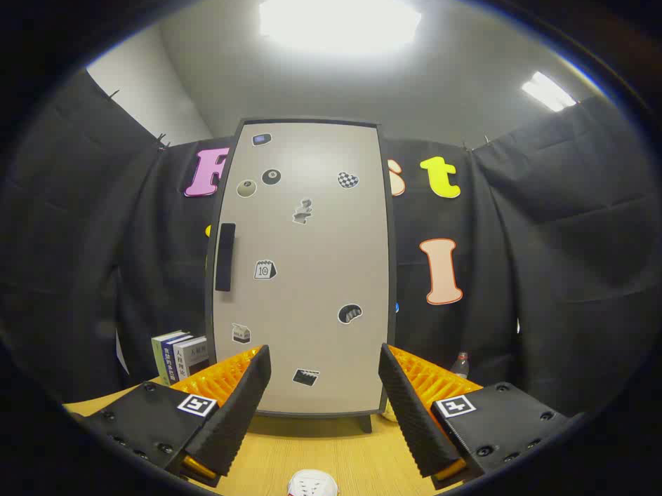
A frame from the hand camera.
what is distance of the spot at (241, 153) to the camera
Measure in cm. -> The spot at (241, 153) sits about 48.4 cm away.
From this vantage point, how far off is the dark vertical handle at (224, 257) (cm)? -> It's 41.6 cm away.
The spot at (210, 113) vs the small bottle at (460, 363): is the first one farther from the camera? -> Yep.
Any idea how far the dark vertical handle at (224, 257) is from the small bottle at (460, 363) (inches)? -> About 29.0 in apart.
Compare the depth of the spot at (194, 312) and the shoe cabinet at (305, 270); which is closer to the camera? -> Pretty sure it's the shoe cabinet at (305, 270).
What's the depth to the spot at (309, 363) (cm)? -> It's roughly 39.9 cm from the lens.
